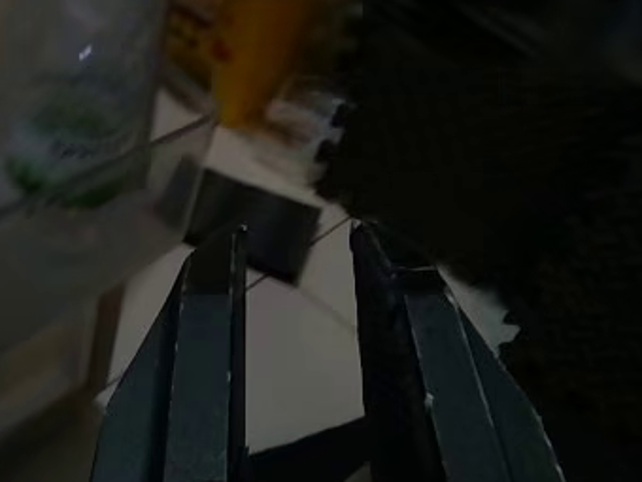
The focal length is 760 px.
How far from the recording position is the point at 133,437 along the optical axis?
75 mm

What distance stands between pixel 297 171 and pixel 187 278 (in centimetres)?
92.4

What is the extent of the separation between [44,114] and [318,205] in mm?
694

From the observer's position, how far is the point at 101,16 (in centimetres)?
30.5

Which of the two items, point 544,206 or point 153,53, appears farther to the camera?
point 544,206

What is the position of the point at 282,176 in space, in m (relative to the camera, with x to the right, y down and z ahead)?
(-0.053, -0.087, 1.010)

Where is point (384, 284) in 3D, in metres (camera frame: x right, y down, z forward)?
(0.007, 0.005, 0.091)

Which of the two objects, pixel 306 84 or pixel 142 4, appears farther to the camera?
pixel 306 84

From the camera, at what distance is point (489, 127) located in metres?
0.90

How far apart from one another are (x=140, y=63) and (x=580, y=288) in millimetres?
652

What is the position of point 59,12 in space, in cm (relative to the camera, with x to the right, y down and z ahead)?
(-10.9, -9.5, 29.7)

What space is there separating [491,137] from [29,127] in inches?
26.66

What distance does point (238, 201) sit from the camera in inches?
36.70

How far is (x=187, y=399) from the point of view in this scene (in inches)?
2.99

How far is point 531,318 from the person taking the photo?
89.6cm

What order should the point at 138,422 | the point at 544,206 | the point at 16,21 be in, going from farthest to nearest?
the point at 544,206 > the point at 16,21 > the point at 138,422

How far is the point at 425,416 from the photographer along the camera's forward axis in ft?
0.26

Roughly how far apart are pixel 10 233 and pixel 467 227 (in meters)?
0.71

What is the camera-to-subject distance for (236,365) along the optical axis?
81 millimetres

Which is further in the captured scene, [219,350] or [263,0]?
[263,0]

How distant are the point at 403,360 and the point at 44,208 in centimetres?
27.3

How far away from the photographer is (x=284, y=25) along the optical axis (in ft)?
3.22

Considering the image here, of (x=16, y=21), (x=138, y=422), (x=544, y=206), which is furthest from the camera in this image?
(x=544, y=206)
